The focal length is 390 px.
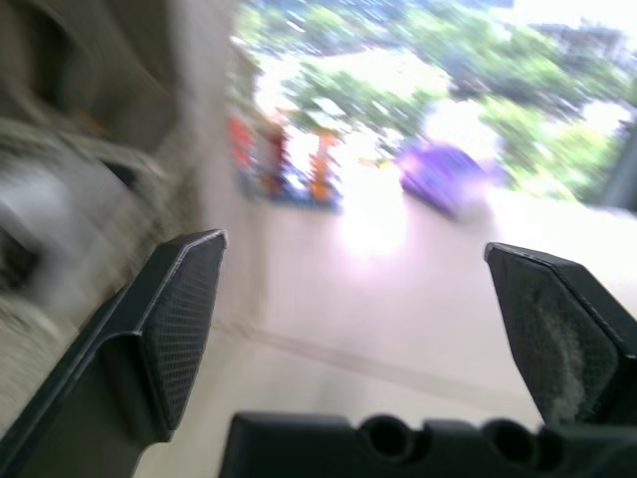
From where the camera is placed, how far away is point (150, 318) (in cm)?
6.1

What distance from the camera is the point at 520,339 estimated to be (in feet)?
0.273

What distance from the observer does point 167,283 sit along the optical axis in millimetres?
68

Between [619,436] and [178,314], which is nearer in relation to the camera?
[619,436]

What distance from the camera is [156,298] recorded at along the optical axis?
0.210 feet

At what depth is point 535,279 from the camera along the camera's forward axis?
0.078 m

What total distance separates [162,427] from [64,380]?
2.1 cm

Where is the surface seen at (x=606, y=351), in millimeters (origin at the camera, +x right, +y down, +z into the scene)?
(45, 18, 60)

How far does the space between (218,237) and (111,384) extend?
48 mm

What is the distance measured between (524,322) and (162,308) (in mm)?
72

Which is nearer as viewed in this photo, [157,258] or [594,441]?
[594,441]

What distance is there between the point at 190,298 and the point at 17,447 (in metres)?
0.035

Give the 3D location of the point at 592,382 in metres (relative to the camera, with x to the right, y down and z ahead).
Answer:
(0.044, 0.024, 0.062)

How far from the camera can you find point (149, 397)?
0.064m

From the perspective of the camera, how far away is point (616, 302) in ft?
0.220

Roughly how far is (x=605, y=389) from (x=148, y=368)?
0.072 meters

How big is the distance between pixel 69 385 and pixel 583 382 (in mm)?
80

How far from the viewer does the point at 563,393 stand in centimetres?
6.9

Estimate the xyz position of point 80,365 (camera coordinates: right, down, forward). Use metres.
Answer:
(-0.034, 0.018, 0.054)

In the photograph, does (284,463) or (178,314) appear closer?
(284,463)

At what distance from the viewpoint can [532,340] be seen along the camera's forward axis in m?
0.078
